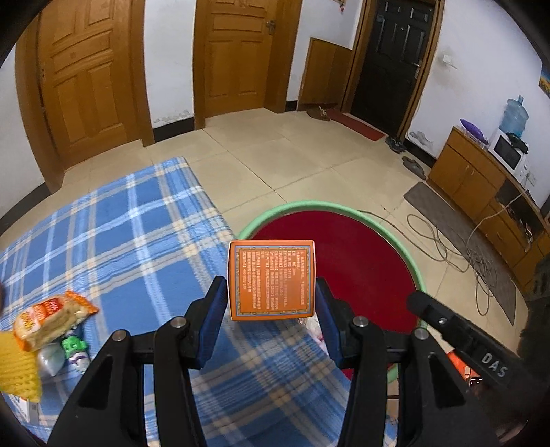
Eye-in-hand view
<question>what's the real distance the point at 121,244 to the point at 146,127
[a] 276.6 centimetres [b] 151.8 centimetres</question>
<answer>b</answer>
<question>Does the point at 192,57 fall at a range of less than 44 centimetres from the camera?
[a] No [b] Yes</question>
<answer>a</answer>
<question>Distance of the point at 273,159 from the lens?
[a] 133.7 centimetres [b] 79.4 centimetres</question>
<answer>a</answer>
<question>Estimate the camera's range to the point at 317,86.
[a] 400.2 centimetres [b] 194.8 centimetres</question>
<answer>b</answer>
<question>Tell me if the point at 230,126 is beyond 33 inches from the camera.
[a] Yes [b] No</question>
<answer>a</answer>
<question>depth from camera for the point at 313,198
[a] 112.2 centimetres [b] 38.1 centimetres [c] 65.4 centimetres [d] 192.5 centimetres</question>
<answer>a</answer>
